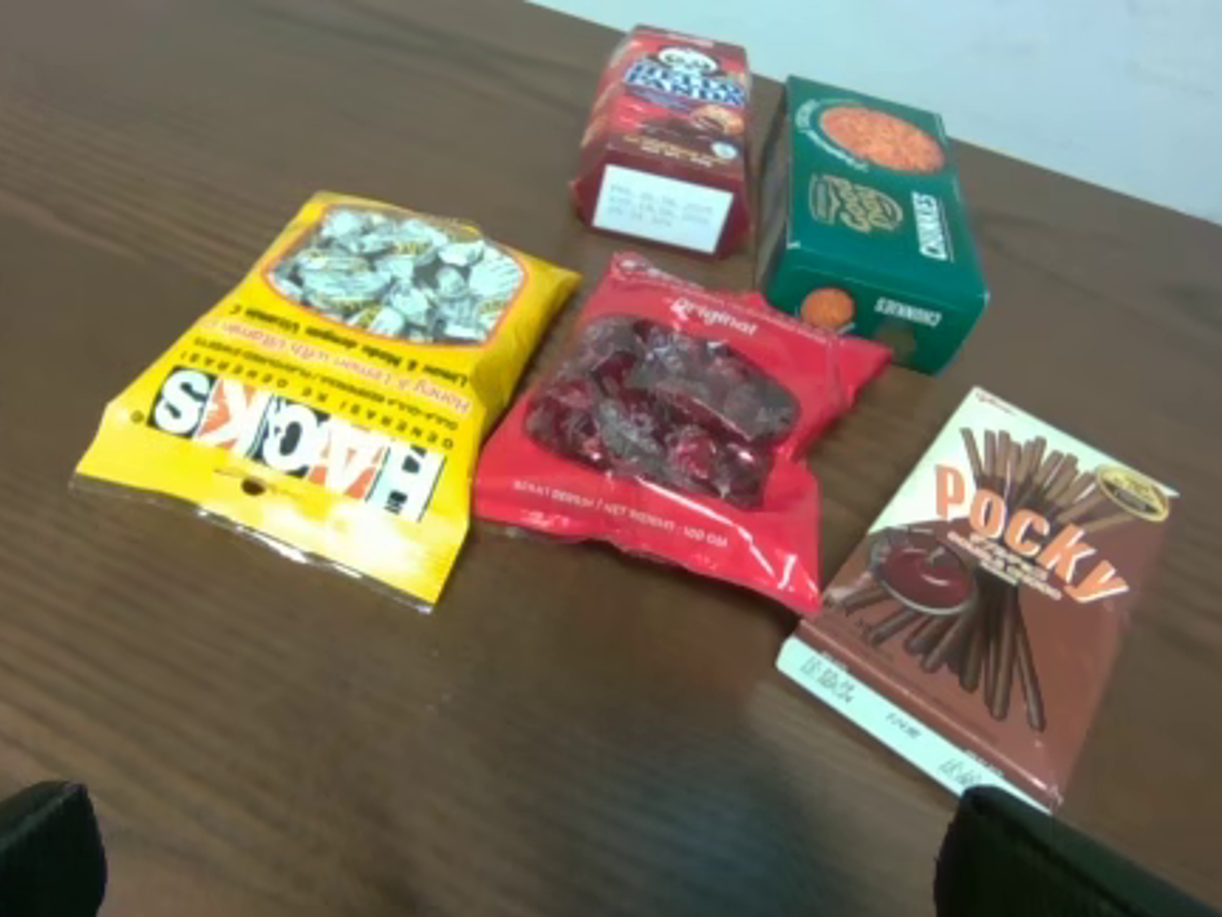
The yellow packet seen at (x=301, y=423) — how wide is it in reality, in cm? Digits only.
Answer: 9.8
